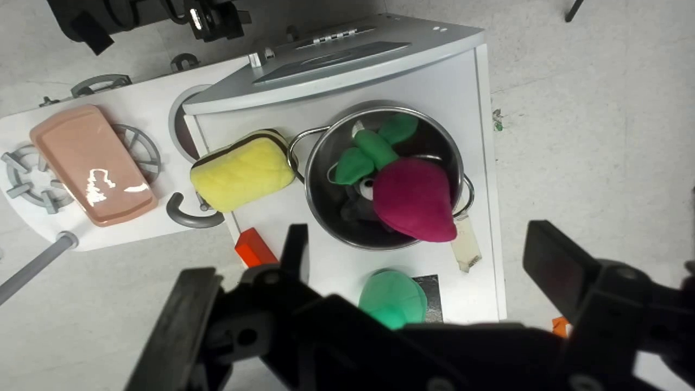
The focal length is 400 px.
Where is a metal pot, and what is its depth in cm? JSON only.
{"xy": [430, 144], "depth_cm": 32.9}
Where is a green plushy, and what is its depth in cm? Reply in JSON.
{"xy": [355, 164], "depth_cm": 32.1}
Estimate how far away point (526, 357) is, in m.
0.086
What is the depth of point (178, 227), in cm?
81.2
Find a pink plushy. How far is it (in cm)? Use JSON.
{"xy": [411, 182], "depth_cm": 29.6}
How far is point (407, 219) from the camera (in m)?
0.296
